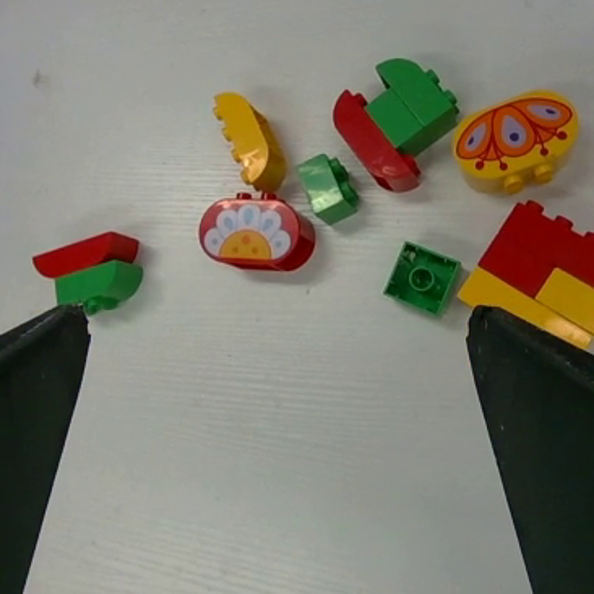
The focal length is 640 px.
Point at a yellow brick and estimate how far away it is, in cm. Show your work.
Location: (249, 140)
Edge pixels: (227, 93), (276, 191)
Size in pixels = √((276 − 227)² + (191 − 93)²) = 110 px
Physical size ≈ 6.6 cm
Distance from the camera = focal length × physical size / size in pixels = 640 × 6.6 / 110 = 38.4 cm
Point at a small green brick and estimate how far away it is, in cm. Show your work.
Location: (426, 278)
Edge pixels: (412, 308), (435, 254)
Size in pixels = √((435 − 412)² + (308 − 254)²) = 59 px
Physical size ≈ 3.2 cm
Distance from the camera = focal length × physical size / size in pixels = 640 × 3.2 / 59 = 34.7 cm
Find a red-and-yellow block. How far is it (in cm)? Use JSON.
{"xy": [557, 278], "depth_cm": 30.7}
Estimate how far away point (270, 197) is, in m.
0.37
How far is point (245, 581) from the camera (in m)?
0.36
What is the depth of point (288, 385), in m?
0.37
